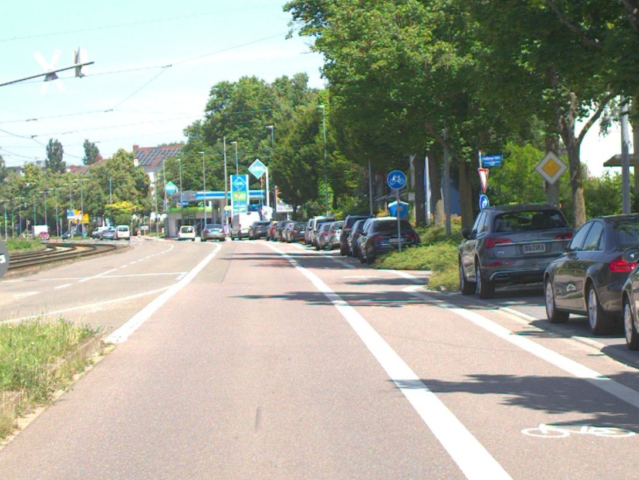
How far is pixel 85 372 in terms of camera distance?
18652mm

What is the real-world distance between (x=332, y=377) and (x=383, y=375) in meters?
0.56

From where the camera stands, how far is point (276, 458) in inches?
489

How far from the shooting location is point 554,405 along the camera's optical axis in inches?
628

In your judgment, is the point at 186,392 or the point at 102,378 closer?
the point at 186,392

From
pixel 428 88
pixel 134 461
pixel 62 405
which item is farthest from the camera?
pixel 428 88

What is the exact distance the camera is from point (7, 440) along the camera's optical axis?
512 inches

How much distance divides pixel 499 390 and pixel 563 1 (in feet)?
64.4

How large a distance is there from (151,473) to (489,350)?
1063 centimetres

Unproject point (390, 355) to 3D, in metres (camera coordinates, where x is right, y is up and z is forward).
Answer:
(0.75, -1.23, 21.42)

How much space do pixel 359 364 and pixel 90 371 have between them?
286cm

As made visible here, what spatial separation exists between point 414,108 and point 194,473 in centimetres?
5478

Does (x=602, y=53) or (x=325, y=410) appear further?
(x=602, y=53)

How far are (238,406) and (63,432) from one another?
215cm

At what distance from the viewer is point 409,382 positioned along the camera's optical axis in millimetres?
18077

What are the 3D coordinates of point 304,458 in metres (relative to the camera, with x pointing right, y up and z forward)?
(-0.09, -1.34, 12.39)

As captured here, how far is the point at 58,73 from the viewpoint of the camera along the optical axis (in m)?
55.8

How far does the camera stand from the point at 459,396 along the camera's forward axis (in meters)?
16.7

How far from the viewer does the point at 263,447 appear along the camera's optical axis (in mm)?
12980

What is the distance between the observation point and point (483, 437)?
44.5 ft

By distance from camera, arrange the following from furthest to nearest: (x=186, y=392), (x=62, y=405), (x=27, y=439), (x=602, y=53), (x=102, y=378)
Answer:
(x=602, y=53) > (x=102, y=378) > (x=186, y=392) > (x=62, y=405) > (x=27, y=439)

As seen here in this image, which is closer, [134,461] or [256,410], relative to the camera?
[134,461]

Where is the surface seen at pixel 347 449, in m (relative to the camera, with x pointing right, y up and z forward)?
(0.18, -1.34, 13.03)
